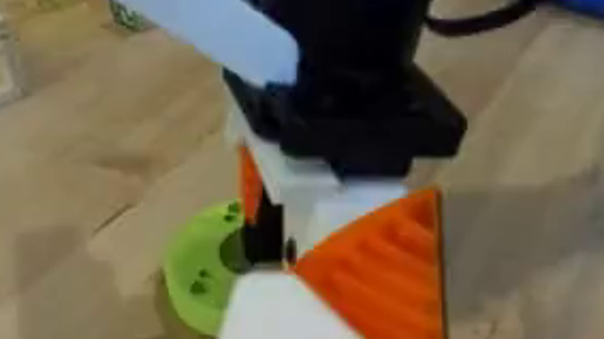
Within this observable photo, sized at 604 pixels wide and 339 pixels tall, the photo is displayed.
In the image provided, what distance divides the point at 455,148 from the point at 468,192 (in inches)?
7.55

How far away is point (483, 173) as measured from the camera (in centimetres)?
46.0

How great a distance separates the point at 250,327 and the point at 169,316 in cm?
24.0

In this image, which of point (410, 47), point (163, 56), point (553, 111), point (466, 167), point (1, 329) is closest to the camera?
point (410, 47)

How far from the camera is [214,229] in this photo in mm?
400

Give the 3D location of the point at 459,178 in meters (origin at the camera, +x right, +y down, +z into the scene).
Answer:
(0.094, 0.005, 0.457)

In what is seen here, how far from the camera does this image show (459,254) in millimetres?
404

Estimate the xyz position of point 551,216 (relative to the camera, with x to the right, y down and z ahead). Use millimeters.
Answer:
(142, 27, 426)

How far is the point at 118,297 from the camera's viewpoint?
39.4 centimetres

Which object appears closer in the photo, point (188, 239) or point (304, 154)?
point (304, 154)

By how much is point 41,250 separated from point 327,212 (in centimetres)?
21.3

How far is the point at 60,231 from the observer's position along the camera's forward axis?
17.12 inches

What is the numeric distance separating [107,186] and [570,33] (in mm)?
372

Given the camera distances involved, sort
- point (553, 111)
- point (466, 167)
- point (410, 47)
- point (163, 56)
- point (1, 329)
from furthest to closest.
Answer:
point (163, 56) > point (553, 111) > point (466, 167) > point (1, 329) > point (410, 47)

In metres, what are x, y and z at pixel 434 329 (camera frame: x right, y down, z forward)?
(0.025, 0.031, 0.146)

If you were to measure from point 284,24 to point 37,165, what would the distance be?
0.27 metres

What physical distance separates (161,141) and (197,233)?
0.12 m

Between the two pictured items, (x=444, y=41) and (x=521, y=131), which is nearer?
(x=521, y=131)

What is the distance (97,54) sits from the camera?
588 millimetres

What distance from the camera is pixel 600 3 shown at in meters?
0.61

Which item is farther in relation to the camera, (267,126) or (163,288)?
(163,288)

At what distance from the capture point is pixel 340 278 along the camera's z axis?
16.3 cm

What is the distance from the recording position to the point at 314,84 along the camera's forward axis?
0.26 meters
